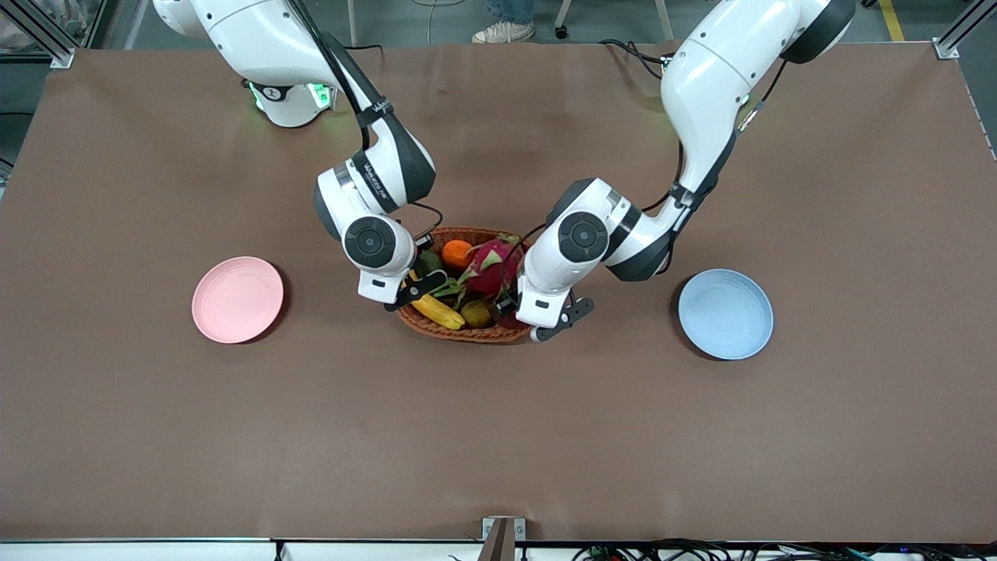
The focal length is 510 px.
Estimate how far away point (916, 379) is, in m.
1.046
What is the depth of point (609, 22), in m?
2.466
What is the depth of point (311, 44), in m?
0.653
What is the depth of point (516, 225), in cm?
118.7
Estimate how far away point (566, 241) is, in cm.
67.1
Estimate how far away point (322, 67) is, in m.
0.665
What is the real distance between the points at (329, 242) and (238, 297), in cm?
22.7
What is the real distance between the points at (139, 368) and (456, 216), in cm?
75.0
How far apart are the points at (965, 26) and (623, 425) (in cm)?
136.1
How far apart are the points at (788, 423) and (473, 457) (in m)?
0.631
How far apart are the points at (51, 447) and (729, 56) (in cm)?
138.2
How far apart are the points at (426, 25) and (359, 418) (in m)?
2.077
